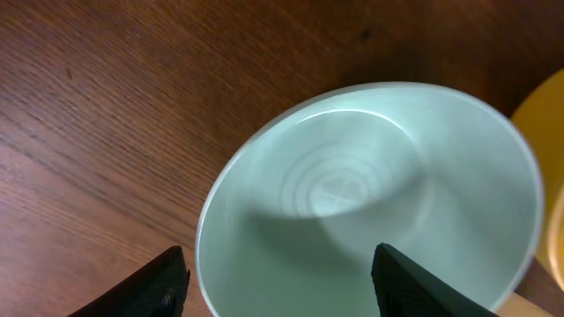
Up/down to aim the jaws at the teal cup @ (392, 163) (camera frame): up
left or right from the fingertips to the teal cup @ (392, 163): right
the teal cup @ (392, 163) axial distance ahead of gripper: 2.0 in
